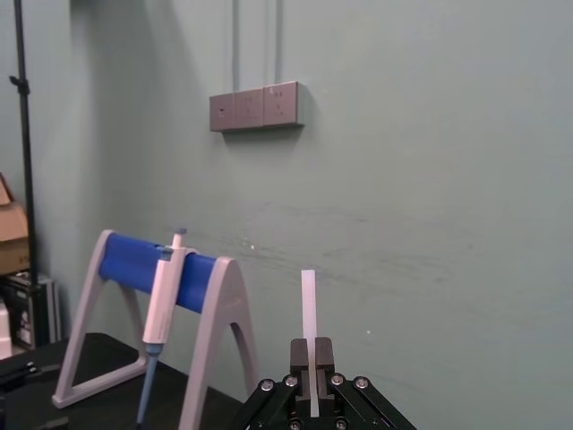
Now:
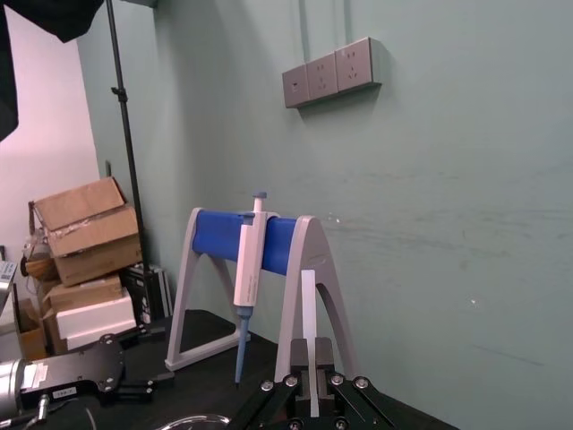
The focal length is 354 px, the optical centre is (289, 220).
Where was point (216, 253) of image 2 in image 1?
[126, 283]
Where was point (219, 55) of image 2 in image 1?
[144, 63]
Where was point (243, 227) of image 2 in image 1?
[160, 262]
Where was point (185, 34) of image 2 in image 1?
[107, 32]
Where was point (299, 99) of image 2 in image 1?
[224, 125]
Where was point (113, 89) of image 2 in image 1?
[12, 78]
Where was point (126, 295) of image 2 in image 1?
[2, 308]
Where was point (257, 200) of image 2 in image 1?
[176, 235]
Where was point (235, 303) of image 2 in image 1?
[145, 339]
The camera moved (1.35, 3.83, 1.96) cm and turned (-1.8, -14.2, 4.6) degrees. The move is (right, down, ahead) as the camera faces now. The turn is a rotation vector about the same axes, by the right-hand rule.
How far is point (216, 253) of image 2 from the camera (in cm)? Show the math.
In image 1: (126, 283)
Lens distortion: small
Corrected for the turn = (126, 283) rotated by (1.8, 14.2, -4.6) degrees = (228, 276)
Parallax in y = 276 − 253 = 23 px
Pixels from centre = 276 − 220 = 56 px
Depth = (focal length × move down − pixels from centre × move ahead) ÷ parallax = (354 × 3.83 − 56 × 1.96) ÷ 23 = (1355.82 − 109.76) ÷ 23 = 1246.06 ÷ 23 = 54.2 cm
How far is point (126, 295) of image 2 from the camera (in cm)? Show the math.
In image 1: (2, 308)
Lens distortion: small
Corrected for the turn = (2, 308) rotated by (1.8, 14.2, -4.6) degrees = (133, 301)
Parallax in x = 133 − 126 = 7 px, too small to triangulate
Estimated depth ≈ 167.4 cm
